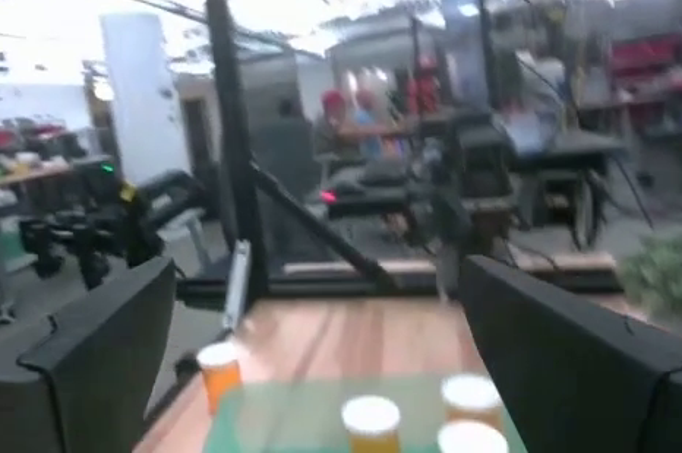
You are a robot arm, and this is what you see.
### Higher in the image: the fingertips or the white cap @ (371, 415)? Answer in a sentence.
The fingertips are higher in the image.

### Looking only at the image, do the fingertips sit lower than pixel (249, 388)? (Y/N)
N.

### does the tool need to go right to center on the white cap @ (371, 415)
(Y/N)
Y

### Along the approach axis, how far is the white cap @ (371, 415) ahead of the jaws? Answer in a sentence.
The gripper's remaining advance to be level with the white cap @ (371, 415) is 7.5 in.

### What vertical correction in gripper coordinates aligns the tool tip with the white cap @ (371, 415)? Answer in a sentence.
The up/down offset of the white cap @ (371, 415) from the tool axis, in the tool frame, is 9.4 in down.

